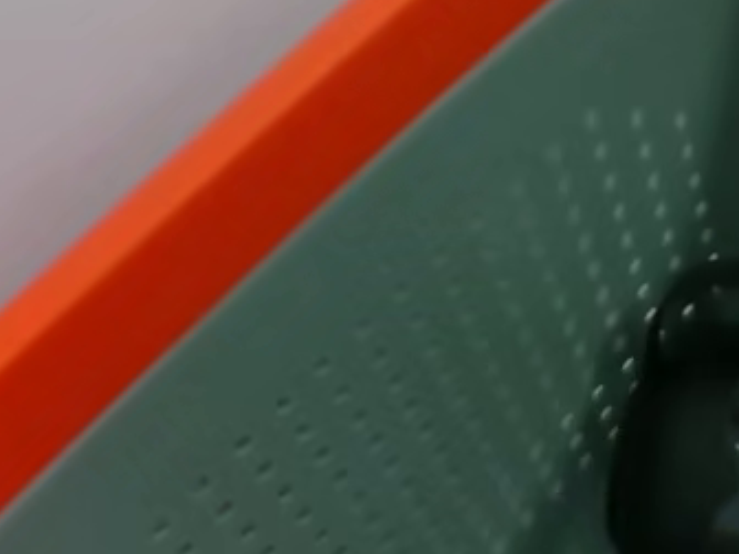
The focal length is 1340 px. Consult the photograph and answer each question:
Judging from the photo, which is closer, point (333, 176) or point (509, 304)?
point (333, 176)

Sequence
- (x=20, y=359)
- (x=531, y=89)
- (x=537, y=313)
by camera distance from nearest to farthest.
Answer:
1. (x=20, y=359)
2. (x=531, y=89)
3. (x=537, y=313)

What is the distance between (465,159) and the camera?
0.790 feet

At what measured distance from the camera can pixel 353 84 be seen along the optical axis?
215 millimetres

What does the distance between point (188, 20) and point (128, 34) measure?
11 mm

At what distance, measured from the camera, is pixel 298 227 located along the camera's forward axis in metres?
0.222

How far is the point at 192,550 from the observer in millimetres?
244

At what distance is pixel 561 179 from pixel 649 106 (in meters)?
0.025

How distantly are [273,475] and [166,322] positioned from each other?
0.049 m

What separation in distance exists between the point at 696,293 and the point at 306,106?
0.137 metres

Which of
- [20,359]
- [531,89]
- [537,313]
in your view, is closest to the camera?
[20,359]

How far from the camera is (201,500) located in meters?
0.239

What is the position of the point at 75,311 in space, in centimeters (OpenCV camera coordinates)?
(-4.3, 0.5, 20.1)

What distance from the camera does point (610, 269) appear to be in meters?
0.292

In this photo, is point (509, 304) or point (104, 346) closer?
point (104, 346)

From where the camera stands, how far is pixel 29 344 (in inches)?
7.82

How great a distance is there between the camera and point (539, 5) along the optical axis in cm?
23.4

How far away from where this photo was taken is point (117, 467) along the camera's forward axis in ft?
0.722

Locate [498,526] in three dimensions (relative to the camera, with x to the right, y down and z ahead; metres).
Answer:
(0.031, 0.060, 0.318)

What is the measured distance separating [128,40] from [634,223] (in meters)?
0.118

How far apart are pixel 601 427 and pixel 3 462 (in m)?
0.166

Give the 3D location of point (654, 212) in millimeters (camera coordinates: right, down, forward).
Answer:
(63, -14, 292)
